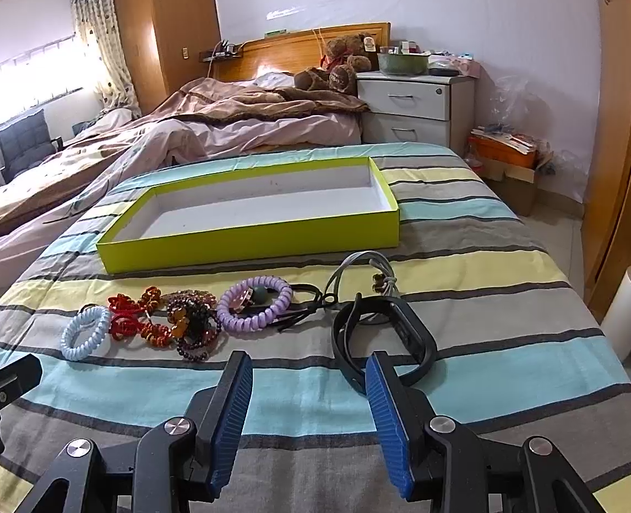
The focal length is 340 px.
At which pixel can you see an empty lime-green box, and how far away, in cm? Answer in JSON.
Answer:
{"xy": [254, 243], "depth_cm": 27.3}

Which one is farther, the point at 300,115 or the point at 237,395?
the point at 300,115

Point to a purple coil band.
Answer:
(255, 304)

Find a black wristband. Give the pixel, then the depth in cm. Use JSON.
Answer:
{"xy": [384, 334], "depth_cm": 20.2}

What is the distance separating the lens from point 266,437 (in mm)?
148

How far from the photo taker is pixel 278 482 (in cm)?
12.7

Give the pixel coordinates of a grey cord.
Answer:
(367,268)

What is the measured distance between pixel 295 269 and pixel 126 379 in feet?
0.50

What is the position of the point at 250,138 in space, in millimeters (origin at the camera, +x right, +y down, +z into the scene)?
(-207, -384, 1042)

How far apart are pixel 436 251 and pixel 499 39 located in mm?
1536

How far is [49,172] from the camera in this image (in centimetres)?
116.2

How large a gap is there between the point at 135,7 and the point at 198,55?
2.371 ft

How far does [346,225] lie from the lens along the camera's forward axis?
0.27 meters

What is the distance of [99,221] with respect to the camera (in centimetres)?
41.0

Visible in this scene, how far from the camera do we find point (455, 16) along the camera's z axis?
1.23 m

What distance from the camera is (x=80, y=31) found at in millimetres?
1851

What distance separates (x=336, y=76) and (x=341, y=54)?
0.26 m

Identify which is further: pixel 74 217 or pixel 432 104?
pixel 432 104

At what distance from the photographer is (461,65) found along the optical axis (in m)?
1.21

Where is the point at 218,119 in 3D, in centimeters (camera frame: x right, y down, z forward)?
(-32.1, -46.4, 104.7)

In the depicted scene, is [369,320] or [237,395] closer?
[237,395]

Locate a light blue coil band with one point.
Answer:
(85, 332)
